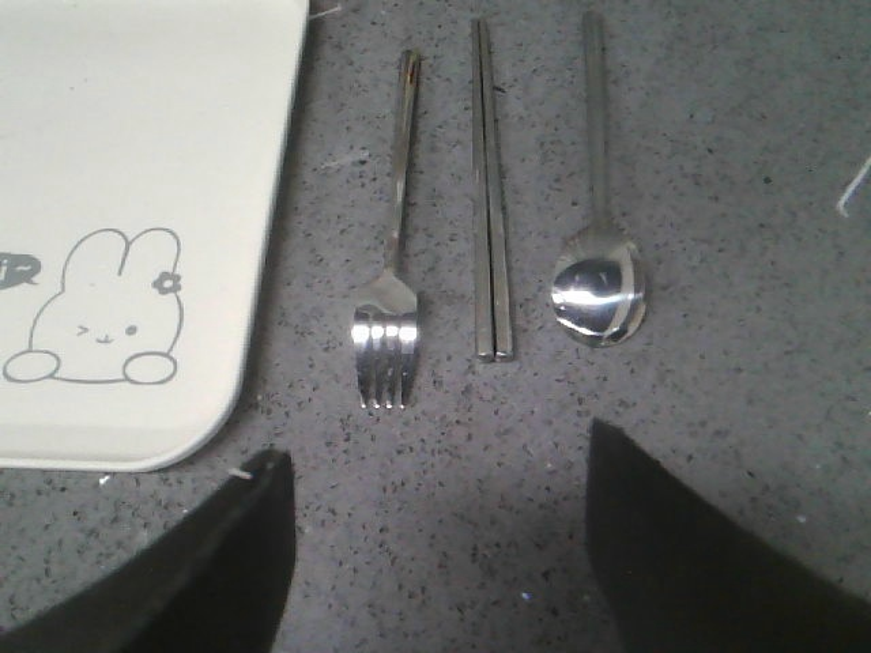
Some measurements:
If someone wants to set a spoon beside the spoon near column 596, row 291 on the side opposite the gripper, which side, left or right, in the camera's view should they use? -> right
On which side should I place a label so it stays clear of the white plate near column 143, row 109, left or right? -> right
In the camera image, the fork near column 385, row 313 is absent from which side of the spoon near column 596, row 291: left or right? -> right
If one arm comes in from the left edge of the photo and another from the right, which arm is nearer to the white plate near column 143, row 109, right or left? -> left
